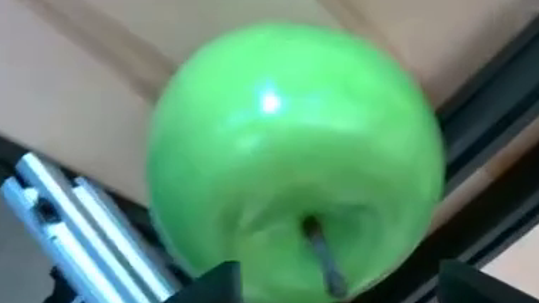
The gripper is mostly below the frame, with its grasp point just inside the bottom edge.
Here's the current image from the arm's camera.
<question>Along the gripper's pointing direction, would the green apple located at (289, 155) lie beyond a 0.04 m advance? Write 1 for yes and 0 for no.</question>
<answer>0</answer>
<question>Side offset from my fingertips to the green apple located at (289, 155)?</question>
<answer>Roughly 0.016 m left for the green apple located at (289, 155).</answer>
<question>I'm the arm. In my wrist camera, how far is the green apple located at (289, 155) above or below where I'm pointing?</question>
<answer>That's 0.028 m up, gripper frame.</answer>
